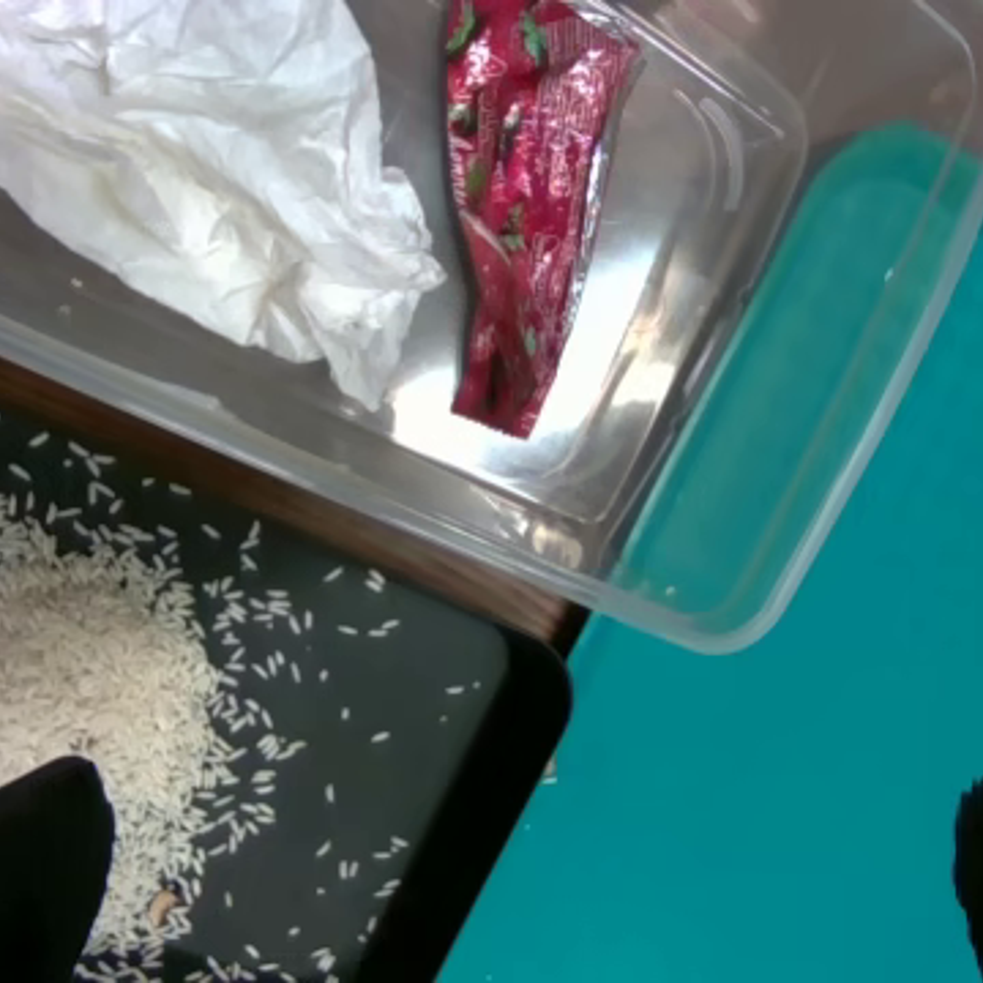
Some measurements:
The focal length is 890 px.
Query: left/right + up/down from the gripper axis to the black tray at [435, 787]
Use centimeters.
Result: left 3.7; down 16.6
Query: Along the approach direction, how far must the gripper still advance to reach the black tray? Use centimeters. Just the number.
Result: 17.2
